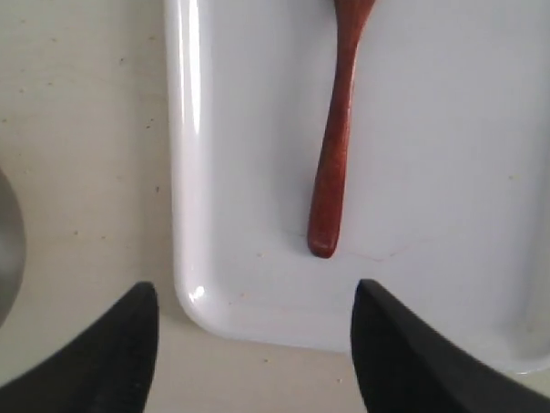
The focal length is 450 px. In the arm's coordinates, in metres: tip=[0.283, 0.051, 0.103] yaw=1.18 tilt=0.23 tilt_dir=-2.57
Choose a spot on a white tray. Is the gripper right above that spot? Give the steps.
White tray: at (452, 131)
Spot straight below the gripper: (293, 214)
Offset right in the image ≈ 0.070 m
Offset up in the image ≈ 0.044 m
Image right, in the arm's axes = (cos(yaw), sin(yaw)) = (cos(1.18), sin(1.18)) = (0.381, 0.925)
Image up, in the arm's axes = (-sin(yaw), cos(yaw)) = (-0.925, 0.381)
Move = offset right · image right + offset up · image up = 0.070 · (0.381, 0.925) + 0.044 · (-0.925, 0.381) = (-0.014, 0.082) m
Target = tip + move = (0.283, 0.051) + (-0.014, 0.082) = (0.269, 0.133) m
Length of the move = √((-0.014)² + 0.082²) = 0.083 m
Lined up (within 0.02 m)? 0.083 ≥ 0.02, so no
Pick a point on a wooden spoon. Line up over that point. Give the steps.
Wooden spoon: at (352, 13)
Spot straight below the gripper: (293, 214)
Offset right in the image ≈ 0.023 m
Offset up in the image ≈ 0.095 m
Image right, in the arm's axes = (cos(yaw), sin(yaw)) = (cos(1.18), sin(1.18)) = (0.381, 0.925)
Image up, in the arm's axes = (-sin(yaw), cos(yaw)) = (-0.925, 0.381)
Move = offset right · image right + offset up · image up = 0.023 · (0.381, 0.925) + 0.095 · (-0.925, 0.381) = (-0.079, 0.057) m
Target = tip + move = (0.283, 0.051) + (-0.079, 0.057) = (0.204, 0.108) m
Length of the move = √((-0.079)² + 0.057²) = 0.097 m
Lined up before the move (within 0.02 m)? 0.097 ≥ 0.02, so no
